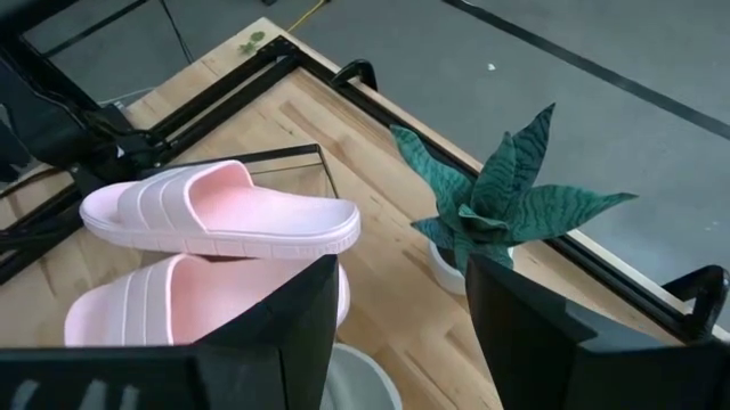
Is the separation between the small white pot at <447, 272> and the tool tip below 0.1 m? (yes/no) no
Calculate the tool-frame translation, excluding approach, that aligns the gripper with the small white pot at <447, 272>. right by 0.075 m, down by 0.164 m
